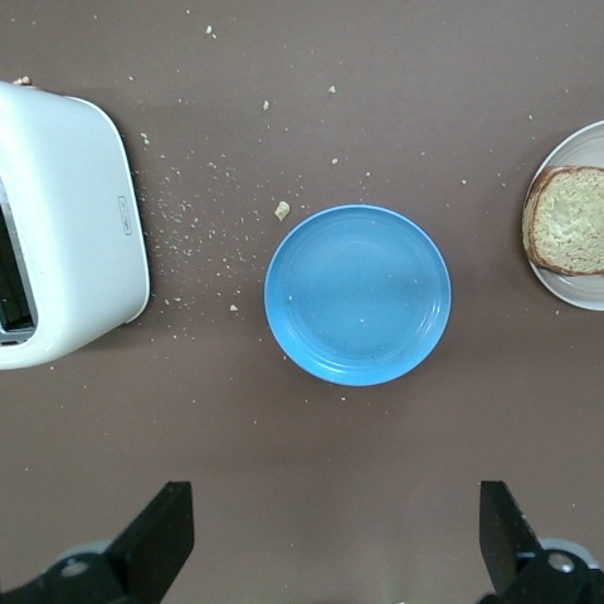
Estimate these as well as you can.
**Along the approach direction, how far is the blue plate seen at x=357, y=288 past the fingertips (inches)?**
14.8 inches or so.

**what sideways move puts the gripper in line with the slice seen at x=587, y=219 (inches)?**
From here, 9.0 inches right.

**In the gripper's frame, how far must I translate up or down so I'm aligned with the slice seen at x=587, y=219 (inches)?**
The gripper should go 4.8 inches up.

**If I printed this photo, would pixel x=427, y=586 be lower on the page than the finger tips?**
Yes.

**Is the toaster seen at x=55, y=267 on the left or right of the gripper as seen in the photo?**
That's left.

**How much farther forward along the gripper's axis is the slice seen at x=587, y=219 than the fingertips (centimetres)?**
33.7 centimetres more.

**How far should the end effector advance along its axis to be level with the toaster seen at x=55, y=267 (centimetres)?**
Close to 21.4 centimetres.

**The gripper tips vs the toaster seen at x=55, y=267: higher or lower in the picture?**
The gripper tips are lower in the picture.

